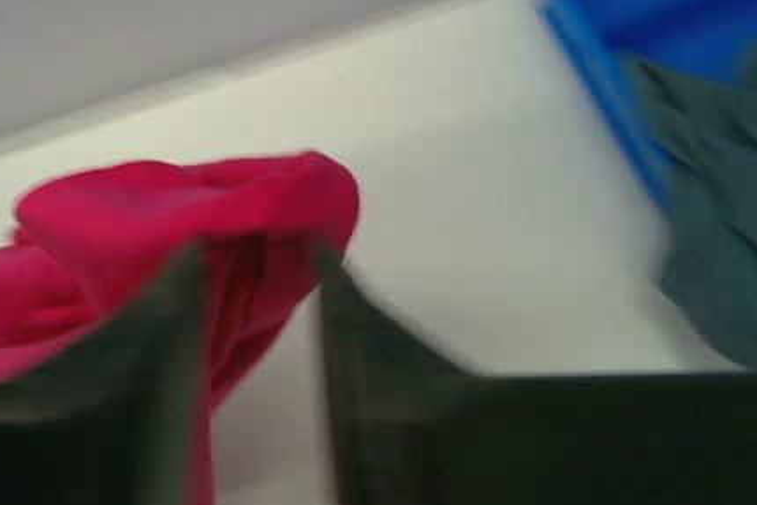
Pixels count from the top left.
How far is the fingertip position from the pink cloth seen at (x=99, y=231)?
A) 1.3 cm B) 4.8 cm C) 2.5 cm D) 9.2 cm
B) 4.8 cm
